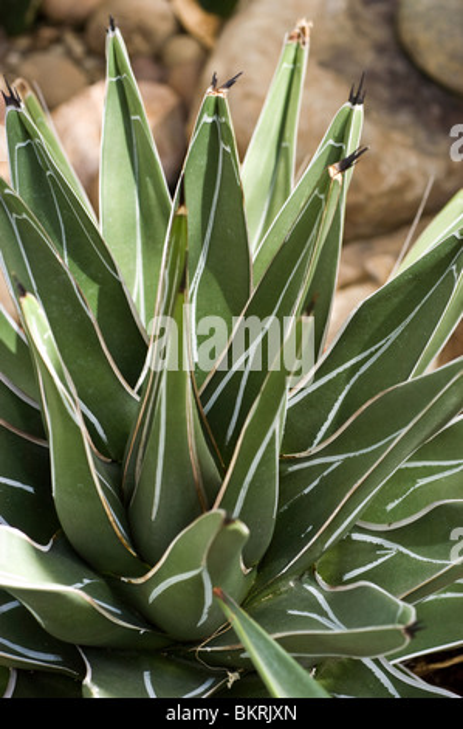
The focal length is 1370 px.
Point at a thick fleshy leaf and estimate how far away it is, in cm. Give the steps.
Position in the image: (270, 315)
Endpoints: (217, 445), (353, 157)
Apparent size = sqrt((353 - 217)^2 + (445 - 157)^2) = 318 px
Actual size ≈ 14.2 cm
Depth = focal length * actual size / apparent size = 1370 * 14.2 / 318 = 61.2 cm
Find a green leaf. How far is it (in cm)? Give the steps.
Position in the image: (216, 222)
Endpoints: (200, 383), (216, 82)
Apparent size = sqrt((216 - 200)^2 + (383 - 82)^2) = 301 px
Actual size ≈ 14.4 cm
Depth = focal length * actual size / apparent size = 1370 * 14.4 / 301 = 65.5 cm
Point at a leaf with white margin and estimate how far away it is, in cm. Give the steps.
Position in the image: (146, 677)
Endpoints: (87, 672), (223, 681)
Apparent size = sqrt((223 - 87)^2 + (681 - 672)^2) = 136 px
Actual size ≈ 6.0 cm
Depth = focal length * actual size / apparent size = 1370 * 6.0 / 136 = 60.4 cm
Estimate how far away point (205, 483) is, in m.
0.585
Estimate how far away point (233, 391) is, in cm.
61.1
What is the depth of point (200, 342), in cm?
65.1
